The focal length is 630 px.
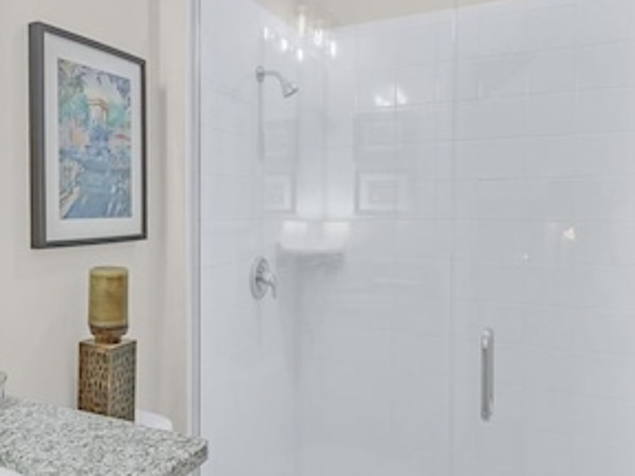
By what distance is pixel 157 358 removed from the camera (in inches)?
69.1

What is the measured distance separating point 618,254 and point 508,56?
2.34ft

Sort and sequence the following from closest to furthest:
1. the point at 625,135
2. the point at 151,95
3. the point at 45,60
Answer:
the point at 45,60 → the point at 151,95 → the point at 625,135

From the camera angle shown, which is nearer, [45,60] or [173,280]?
[45,60]

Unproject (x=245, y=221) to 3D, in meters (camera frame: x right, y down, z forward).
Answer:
(-0.26, -0.06, 2.15)

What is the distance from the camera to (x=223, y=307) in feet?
6.76

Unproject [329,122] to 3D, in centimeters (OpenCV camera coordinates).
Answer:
(2, -41, 223)

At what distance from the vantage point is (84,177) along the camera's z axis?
1409 millimetres

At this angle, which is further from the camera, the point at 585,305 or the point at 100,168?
the point at 585,305

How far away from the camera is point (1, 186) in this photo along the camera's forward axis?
3.92 ft

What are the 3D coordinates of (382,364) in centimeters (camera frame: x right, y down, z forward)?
(20, 43, 225)

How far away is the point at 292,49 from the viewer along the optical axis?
222 centimetres

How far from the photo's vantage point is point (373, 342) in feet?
7.38

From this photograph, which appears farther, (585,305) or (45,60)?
(585,305)

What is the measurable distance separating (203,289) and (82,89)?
80 cm

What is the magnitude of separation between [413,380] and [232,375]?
61cm

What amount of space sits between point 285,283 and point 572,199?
3.13 feet

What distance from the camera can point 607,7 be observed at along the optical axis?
2.15 metres

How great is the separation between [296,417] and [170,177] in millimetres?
1069

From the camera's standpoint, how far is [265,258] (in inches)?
87.7

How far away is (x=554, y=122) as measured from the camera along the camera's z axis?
2.14 metres

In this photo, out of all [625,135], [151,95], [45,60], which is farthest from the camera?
[625,135]

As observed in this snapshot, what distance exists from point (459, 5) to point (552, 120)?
0.48 m
